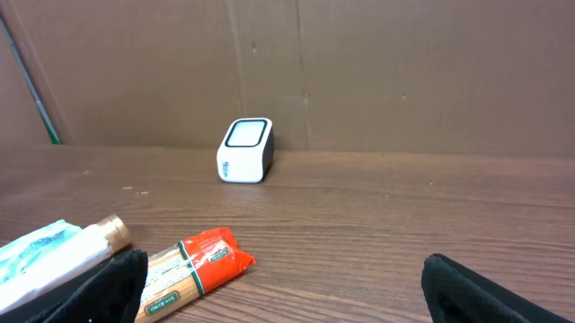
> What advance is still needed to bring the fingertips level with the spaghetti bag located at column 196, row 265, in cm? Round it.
17 cm
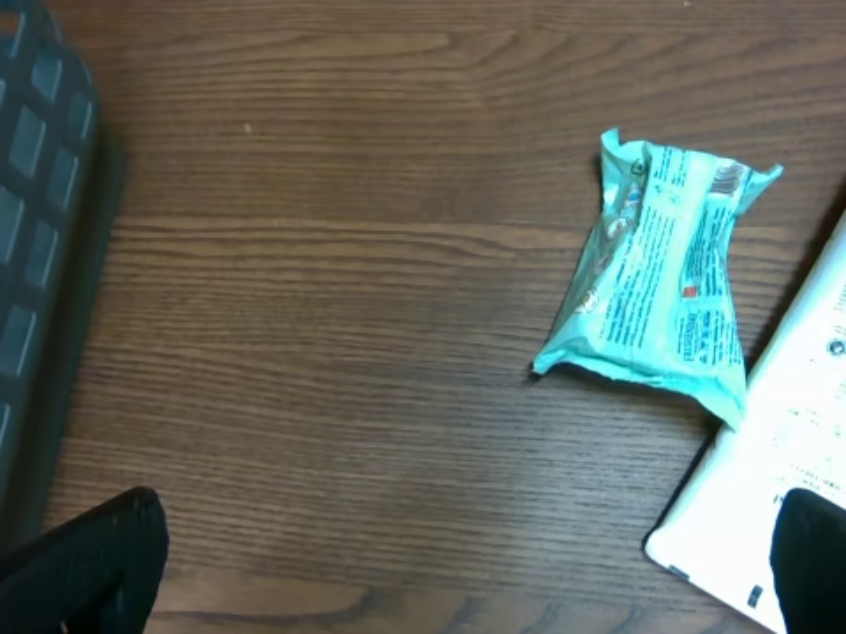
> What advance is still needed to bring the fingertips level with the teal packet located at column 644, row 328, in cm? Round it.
12 cm
